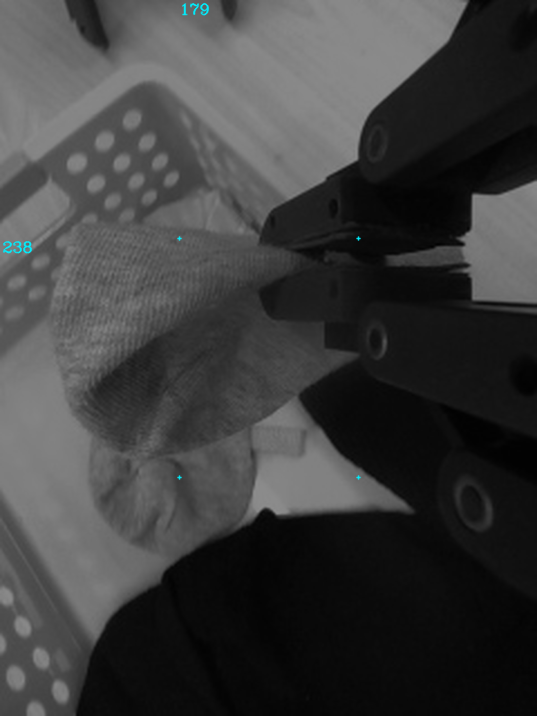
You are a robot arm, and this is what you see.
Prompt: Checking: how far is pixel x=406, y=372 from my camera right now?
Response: Approximately 6.5 cm.

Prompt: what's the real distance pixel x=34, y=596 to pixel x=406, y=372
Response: Approximately 23.0 cm.

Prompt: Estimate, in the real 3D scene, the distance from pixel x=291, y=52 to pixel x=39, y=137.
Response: Approximately 16.6 cm.

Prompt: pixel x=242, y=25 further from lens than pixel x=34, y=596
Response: Yes.

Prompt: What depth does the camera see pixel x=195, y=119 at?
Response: Approximately 18.4 cm.

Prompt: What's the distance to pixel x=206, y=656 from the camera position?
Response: Approximately 20.4 cm.

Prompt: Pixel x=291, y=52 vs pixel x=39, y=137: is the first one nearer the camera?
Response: No.

